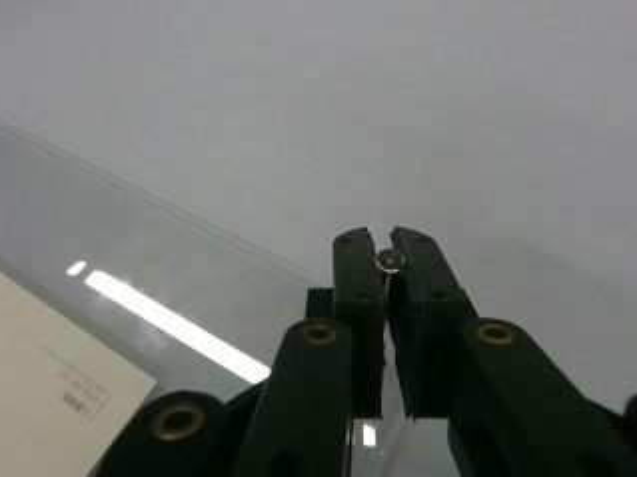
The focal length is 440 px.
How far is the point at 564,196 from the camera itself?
0.16 m

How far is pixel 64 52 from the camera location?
0.22 meters

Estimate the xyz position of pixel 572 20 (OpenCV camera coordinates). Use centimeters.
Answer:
(12.5, -10.8, 20.6)

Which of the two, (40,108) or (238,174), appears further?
(40,108)

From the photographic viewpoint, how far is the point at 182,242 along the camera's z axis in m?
0.17

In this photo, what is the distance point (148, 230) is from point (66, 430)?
0.07 metres

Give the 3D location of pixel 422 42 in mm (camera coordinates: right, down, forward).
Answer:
(50, -94, 205)

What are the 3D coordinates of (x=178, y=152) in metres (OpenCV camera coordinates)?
(-0.058, -0.036, 0.185)

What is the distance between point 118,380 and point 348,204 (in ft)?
0.33

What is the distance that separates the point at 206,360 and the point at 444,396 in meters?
0.09

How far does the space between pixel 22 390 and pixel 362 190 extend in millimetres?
134

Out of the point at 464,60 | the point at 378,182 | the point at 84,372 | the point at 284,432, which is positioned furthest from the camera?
the point at 464,60

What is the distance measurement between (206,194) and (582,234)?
0.471 ft

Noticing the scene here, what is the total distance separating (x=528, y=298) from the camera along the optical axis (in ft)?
0.48

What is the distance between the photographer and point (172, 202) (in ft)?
0.57

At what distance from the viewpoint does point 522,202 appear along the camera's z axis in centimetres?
16.2

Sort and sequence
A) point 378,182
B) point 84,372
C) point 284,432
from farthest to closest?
point 378,182 > point 84,372 > point 284,432

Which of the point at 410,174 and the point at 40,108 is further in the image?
the point at 40,108

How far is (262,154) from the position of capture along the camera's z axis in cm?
18.2

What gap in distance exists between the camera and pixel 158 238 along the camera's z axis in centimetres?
16.7

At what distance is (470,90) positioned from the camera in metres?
0.19

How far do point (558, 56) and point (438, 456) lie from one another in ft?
0.60

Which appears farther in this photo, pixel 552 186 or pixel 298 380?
pixel 552 186
